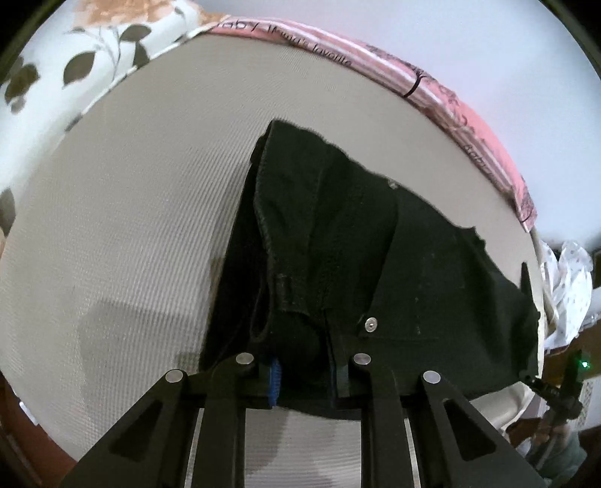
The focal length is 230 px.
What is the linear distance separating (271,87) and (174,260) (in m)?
0.226

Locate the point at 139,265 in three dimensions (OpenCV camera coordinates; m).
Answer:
(-0.105, 0.007, 0.123)

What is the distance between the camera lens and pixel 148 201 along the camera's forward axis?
0.137m

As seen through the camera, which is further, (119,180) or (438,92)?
(438,92)

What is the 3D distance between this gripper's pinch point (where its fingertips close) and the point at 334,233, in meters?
0.061

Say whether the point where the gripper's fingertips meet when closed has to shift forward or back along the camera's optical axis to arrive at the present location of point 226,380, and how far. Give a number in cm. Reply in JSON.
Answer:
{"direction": "back", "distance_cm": 6.2}

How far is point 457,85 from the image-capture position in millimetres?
381

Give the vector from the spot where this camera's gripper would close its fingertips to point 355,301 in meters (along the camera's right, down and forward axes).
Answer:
(0.038, -0.002, 0.026)

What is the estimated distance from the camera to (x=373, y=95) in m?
0.303

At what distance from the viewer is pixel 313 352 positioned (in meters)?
0.109

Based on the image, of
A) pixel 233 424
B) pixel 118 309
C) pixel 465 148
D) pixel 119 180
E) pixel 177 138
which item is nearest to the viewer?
pixel 233 424

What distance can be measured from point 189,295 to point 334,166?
0.137m

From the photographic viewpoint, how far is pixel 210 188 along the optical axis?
6.25 inches

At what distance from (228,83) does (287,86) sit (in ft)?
0.247

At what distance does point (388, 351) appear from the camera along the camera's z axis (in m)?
0.159

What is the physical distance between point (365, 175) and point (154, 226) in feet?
0.552

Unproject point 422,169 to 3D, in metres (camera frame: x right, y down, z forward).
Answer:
(0.170, -0.120, 0.280)

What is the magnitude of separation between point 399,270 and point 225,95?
9.53 inches

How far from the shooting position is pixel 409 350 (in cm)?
16.7

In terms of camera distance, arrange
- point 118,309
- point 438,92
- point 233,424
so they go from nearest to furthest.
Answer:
point 233,424
point 118,309
point 438,92

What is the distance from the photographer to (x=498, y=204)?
410 millimetres

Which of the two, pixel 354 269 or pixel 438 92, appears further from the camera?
pixel 438 92

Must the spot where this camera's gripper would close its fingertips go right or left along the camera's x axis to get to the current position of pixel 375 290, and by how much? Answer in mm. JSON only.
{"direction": "right", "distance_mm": 54}

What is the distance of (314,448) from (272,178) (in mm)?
181

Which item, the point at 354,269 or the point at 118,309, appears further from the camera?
the point at 354,269

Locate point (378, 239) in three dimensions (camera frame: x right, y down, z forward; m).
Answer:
(0.058, -0.011, 0.171)

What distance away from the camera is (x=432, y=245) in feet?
0.656
